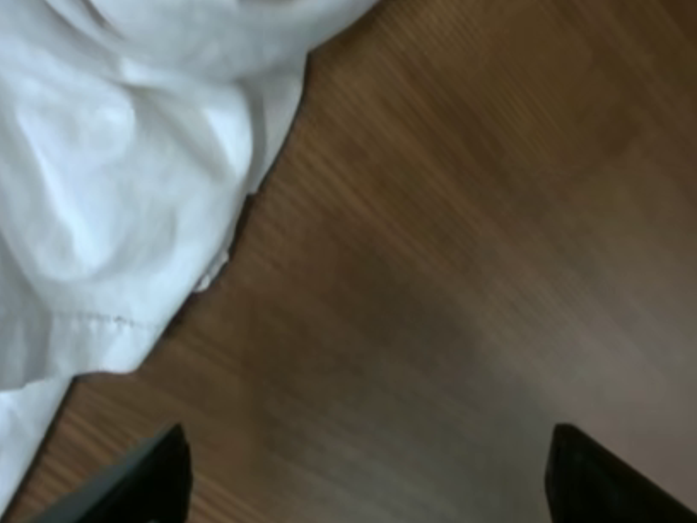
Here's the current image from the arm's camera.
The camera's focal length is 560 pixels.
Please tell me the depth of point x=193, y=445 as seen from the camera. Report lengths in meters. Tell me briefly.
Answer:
Depth: 0.230m.
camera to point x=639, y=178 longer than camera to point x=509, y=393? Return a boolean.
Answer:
False
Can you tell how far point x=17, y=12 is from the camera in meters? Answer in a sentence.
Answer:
Point x=17, y=12 sits about 0.127m away.
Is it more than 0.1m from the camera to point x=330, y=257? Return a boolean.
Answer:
True
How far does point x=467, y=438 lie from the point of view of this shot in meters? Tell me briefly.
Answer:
Depth: 0.247m.
